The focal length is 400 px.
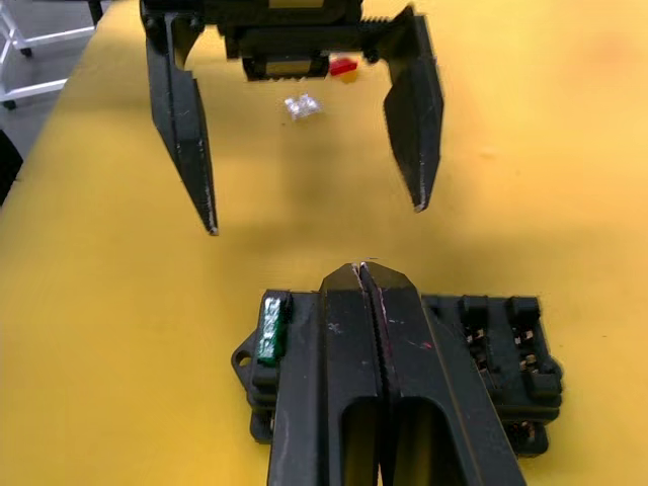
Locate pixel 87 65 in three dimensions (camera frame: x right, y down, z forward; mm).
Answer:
(-162, -123, 267)

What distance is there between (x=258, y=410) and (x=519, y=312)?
0.287ft

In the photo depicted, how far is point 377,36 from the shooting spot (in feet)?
0.517

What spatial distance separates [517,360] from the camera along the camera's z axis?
0.120 meters

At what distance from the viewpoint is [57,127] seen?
0.229 m

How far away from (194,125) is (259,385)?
0.084 m

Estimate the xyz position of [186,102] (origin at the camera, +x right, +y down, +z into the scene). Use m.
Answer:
(-0.044, -0.046, 0.128)

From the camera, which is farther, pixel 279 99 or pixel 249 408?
pixel 279 99

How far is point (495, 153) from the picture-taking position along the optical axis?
8.18 inches

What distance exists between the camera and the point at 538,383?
0.371 ft

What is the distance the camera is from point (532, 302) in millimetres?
124

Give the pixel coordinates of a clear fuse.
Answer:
(303, 107)

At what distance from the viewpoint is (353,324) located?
6.8cm

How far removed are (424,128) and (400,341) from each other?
0.099 meters

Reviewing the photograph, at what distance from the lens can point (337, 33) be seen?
15.3 centimetres

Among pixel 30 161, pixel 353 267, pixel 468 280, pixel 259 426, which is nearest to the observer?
pixel 353 267

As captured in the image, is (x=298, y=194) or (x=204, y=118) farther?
(x=298, y=194)

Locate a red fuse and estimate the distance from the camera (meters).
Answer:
[342, 67], 0.241 meters

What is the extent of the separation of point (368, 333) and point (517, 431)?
0.086 m
